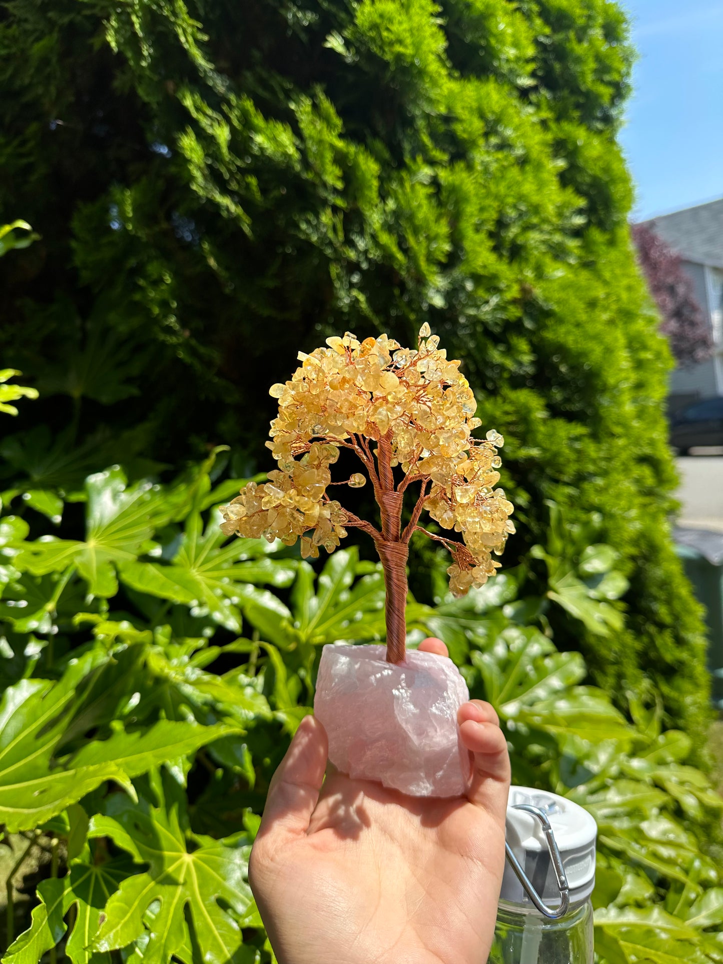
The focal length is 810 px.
Q1. i need the depth for point (412, 685)
A1. It's about 320 mm away.

Q2. Could you tell me how far apart point (350, 371) and point (485, 559) really are?
A2. Just about 85 mm.

Q3. The crystal tree at pixel (393, 454) — depth?
A3. The camera is 323 mm from the crystal tree at pixel (393, 454).

